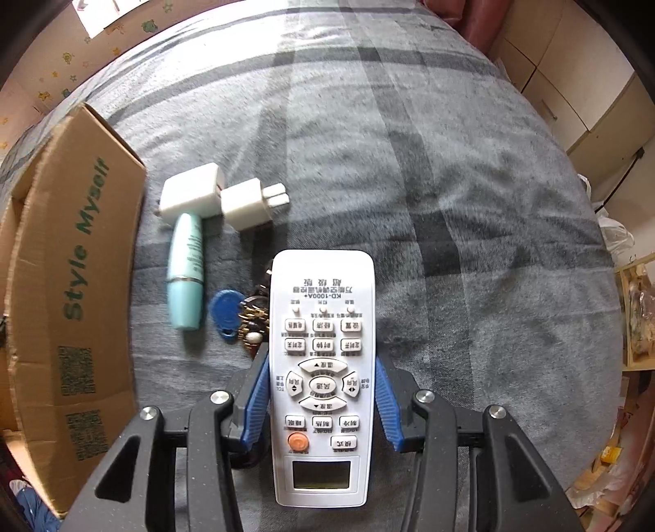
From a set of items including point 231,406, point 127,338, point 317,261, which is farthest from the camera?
point 127,338

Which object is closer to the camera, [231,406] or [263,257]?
[231,406]

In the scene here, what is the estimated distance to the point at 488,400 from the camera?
131 mm

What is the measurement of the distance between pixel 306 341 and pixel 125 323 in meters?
0.158

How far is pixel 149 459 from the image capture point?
44 mm

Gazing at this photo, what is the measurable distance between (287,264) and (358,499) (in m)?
0.122

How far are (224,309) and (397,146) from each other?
0.602ft

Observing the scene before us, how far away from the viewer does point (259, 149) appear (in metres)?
0.191

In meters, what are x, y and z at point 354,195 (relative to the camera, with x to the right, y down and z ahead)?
(0.022, -0.063, 0.171)

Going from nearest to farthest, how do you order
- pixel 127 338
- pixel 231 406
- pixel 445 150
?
1. pixel 231 406
2. pixel 127 338
3. pixel 445 150

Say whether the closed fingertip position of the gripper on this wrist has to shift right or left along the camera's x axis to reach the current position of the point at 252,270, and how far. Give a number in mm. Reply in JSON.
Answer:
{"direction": "left", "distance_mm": 49}

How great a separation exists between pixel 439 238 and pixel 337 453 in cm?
14.5

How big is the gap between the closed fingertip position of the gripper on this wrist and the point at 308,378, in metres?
0.029

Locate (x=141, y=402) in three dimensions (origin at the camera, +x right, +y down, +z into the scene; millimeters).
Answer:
(-144, 94, 145)

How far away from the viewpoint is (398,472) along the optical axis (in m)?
0.124

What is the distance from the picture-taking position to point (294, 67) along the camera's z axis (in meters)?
0.225

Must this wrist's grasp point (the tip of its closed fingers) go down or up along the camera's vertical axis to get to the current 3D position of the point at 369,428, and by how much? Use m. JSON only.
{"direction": "down", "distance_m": 0.028}

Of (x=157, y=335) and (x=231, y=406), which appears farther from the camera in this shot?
(x=157, y=335)

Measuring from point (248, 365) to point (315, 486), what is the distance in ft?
0.284

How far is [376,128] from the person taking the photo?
0.616 ft

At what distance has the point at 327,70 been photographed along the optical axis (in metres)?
0.219

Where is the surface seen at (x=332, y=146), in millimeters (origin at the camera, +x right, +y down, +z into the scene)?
(7, -112, 185)

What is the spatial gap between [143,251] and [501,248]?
28.7cm

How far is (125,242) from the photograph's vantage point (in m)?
0.163

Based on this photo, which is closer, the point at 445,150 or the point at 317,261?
the point at 317,261

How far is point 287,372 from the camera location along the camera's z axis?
0.102m

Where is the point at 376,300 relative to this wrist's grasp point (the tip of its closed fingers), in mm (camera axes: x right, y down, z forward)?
(32, -27, 24)
